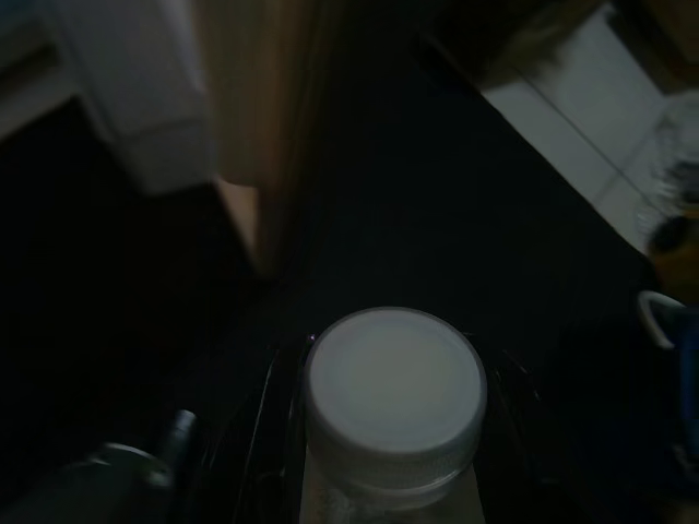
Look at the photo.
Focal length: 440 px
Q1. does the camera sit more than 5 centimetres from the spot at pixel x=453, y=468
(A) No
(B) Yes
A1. B

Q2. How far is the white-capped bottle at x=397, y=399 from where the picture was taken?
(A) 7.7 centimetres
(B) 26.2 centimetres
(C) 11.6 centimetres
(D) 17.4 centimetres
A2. A

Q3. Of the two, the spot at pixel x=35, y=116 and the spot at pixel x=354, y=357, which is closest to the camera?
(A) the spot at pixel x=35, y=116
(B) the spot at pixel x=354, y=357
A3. B

